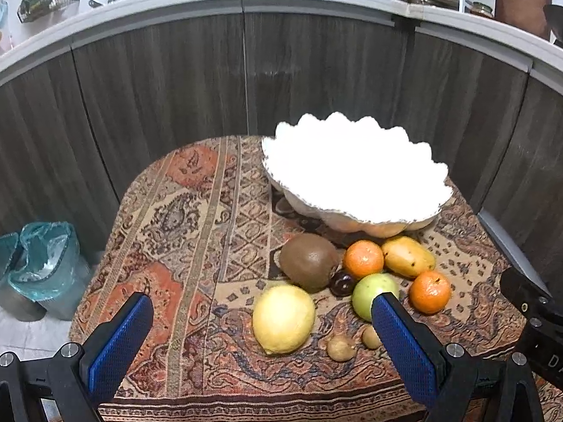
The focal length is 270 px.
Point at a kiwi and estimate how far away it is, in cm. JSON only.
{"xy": [309, 259], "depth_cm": 25.6}
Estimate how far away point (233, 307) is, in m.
0.261
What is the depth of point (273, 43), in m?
0.507
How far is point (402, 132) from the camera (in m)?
0.412
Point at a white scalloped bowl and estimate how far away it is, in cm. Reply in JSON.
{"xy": [314, 159], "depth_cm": 44.5}
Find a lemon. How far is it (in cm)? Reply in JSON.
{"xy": [285, 312], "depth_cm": 20.6}
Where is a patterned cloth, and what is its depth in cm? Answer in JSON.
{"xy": [204, 409], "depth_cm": 18.1}
